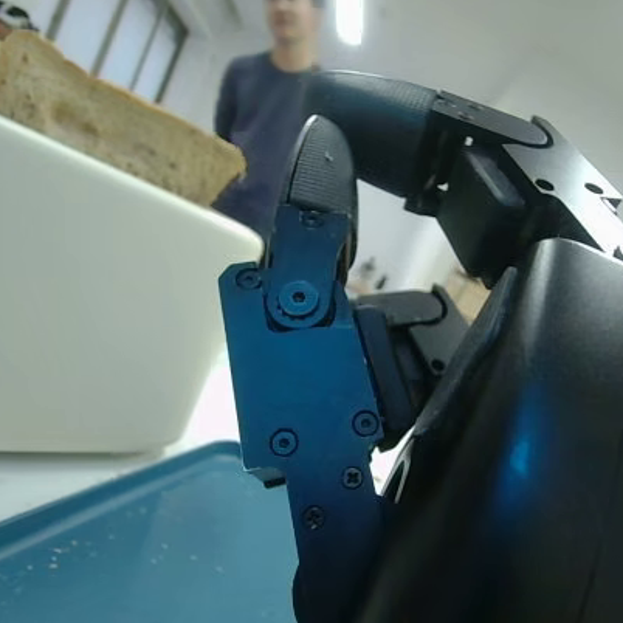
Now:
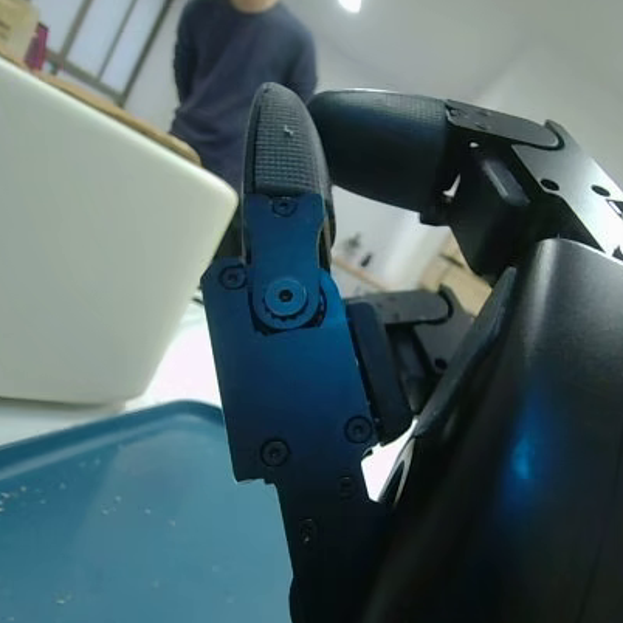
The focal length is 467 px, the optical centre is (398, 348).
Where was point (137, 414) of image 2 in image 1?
[176, 459]
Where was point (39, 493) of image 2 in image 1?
[90, 546]
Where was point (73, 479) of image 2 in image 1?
[121, 530]
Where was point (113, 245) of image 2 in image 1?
[148, 299]
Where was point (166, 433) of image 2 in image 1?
[204, 475]
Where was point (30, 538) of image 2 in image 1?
[84, 593]
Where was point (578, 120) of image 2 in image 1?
[583, 129]
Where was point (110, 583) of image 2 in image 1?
out of view
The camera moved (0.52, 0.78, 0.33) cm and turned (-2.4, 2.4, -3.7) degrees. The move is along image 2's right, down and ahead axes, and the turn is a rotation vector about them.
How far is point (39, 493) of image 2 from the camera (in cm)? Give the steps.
Match in image 1: (90, 546)
Lens distortion: small
Corrected for the turn = (90, 546) rotated by (2.4, -2.4, 3.7) degrees = (55, 508)
Shift in x = 55 - 39 = 16 px
Pixels from centre = 55 - 398 = -343 px
Depth = (focal length * move right - pixels from centre * move ahead) / shift = (467 * 0.52 - (-343) * 0.33) / 16 = (242.84 - (-113.19)) / 16 = 356.03 / 16 = 22.3 cm
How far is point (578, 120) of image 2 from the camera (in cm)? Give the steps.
Match in image 1: (583, 129)
Lens distortion: small
Corrected for the turn = (583, 129) rotated by (2.4, -2.4, 3.7) degrees = (579, 120)
Shift in x = 579 - 578 = 1 px, too small to triangulate
Depth by eye: about 317.8 cm
